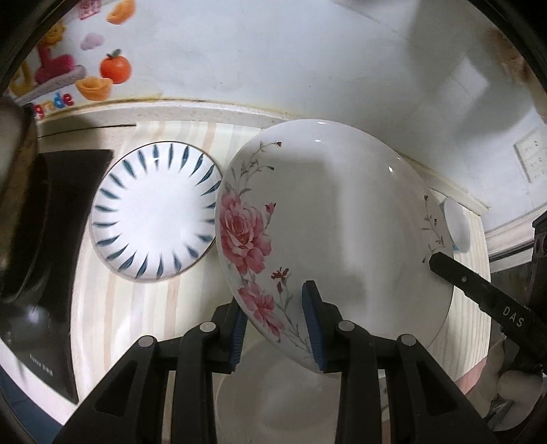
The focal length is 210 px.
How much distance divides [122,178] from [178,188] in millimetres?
93

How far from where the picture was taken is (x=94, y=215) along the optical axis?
20.5 centimetres

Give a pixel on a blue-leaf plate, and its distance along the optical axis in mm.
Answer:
[154,212], 240 mm

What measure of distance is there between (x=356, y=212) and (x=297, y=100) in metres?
0.21

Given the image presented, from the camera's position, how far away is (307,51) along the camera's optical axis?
0.19 m

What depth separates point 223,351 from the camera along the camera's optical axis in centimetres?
6.7

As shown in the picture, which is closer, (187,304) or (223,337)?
(223,337)

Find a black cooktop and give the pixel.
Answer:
(51, 239)

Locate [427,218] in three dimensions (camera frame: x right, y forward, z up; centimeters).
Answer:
(15.0, 16.5, 1.2)

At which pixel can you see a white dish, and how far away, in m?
[274, 393], 0.209 m

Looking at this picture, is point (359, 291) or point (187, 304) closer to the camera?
point (359, 291)

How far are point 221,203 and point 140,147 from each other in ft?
0.79

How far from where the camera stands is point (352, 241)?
0.525 ft

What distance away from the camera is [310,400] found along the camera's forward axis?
21.6 cm

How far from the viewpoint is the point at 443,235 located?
0.503 feet

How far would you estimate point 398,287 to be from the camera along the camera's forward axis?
150mm

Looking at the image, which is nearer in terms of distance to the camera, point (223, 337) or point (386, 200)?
point (223, 337)

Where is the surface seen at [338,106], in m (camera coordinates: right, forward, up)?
(0.100, 0.272, 0.192)

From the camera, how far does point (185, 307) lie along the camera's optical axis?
0.712 feet

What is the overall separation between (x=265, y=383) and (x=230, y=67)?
0.41m
